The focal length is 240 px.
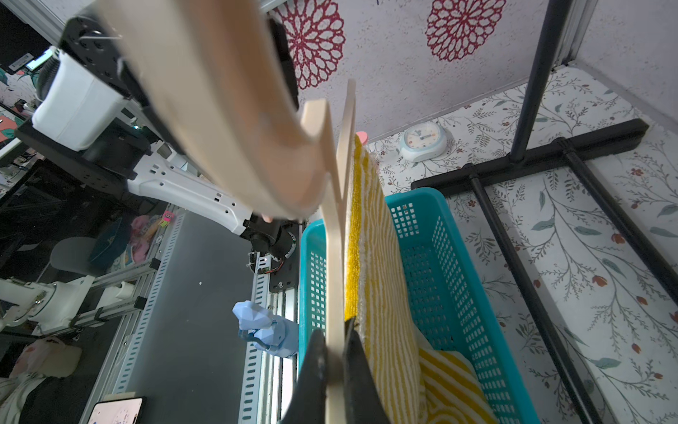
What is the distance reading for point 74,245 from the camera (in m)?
1.172

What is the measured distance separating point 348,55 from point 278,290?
1.771 ft

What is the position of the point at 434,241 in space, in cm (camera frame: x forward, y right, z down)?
(44.8, 17.7, 5.1)

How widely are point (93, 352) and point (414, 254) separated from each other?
915mm

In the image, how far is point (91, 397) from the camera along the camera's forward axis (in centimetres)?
59.2

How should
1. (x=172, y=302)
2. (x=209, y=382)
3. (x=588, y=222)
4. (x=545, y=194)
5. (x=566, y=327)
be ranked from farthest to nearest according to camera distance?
(x=172, y=302), (x=209, y=382), (x=545, y=194), (x=588, y=222), (x=566, y=327)

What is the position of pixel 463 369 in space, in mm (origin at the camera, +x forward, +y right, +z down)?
(332, 169, 199)

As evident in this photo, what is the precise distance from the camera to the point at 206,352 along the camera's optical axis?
1.760ft

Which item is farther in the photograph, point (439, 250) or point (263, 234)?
point (263, 234)

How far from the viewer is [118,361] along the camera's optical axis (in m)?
0.621

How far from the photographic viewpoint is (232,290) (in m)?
0.598

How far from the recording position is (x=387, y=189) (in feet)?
1.910

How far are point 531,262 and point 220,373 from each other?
617 millimetres

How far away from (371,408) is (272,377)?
1.583 ft

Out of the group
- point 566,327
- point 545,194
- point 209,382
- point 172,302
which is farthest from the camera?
point 172,302

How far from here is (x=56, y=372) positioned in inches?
26.33

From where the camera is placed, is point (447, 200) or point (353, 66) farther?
point (353, 66)

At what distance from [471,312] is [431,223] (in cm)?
15.0

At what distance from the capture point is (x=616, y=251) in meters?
0.366

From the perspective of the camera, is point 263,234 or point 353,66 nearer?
point 263,234

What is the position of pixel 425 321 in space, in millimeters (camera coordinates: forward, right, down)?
(409, 146, 171)

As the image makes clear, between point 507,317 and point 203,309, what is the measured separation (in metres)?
0.644

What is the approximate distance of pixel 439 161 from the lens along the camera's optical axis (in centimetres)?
56.6
